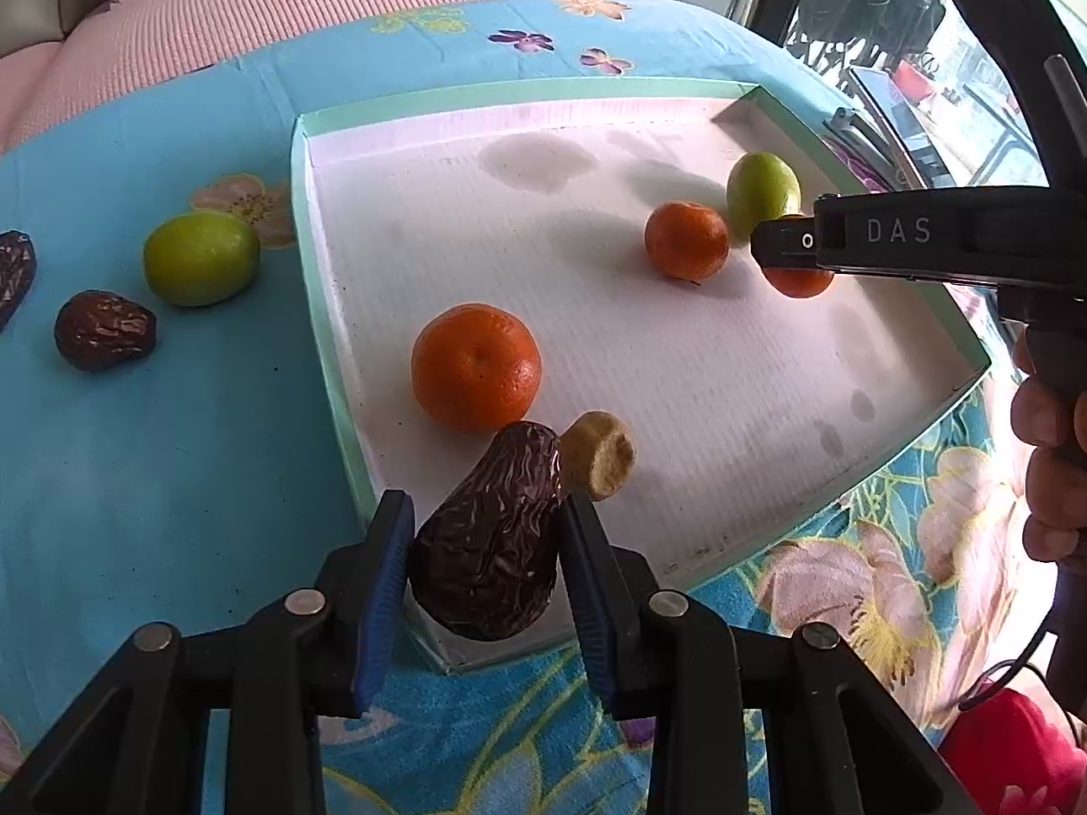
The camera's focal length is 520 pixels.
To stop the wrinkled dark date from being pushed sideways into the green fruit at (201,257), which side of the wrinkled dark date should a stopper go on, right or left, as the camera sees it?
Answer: Left
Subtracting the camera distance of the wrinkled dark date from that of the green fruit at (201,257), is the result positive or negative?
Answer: Positive
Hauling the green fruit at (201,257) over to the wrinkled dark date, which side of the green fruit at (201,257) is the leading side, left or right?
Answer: Right
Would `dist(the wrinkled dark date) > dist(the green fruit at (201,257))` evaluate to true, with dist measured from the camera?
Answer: No
